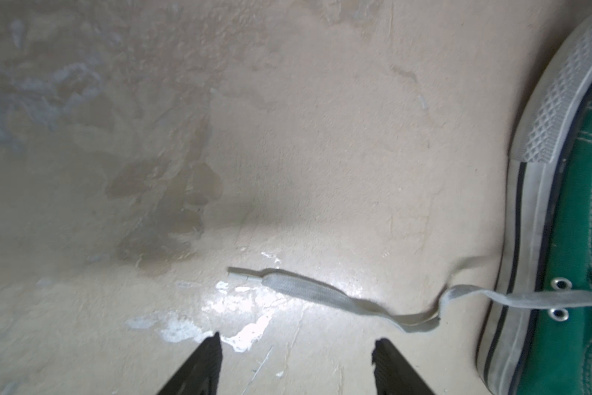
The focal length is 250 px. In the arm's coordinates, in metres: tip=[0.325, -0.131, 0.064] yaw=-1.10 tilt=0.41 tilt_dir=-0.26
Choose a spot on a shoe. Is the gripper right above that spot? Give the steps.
Shoe: pixel (582, 227)
Spot straight below the gripper: (270, 291)
Gap right in the picture ≈ 0.179 m
Gap up in the picture ≈ 0.030 m
Picture right, in the arm's axes = (cos(yaw), sin(yaw)) = (cos(-1.10), sin(-1.10)) = (0.454, -0.891)
Picture up, in the arm's axes = (-sin(yaw), cos(yaw)) = (0.891, 0.454)
Move = gap right * picture right + gap up * picture up = 0.179 * (0.454, -0.891) + 0.030 * (0.891, 0.454) = (0.108, -0.146) m
Goal = tip + move = (0.325, -0.131) + (0.108, -0.146) = (0.433, -0.277) m
Length of the move = sqrt(0.108^2 + (-0.146)^2) = 0.182 m
Lined up (within 0.02 m)? 0.182 >= 0.02, so no
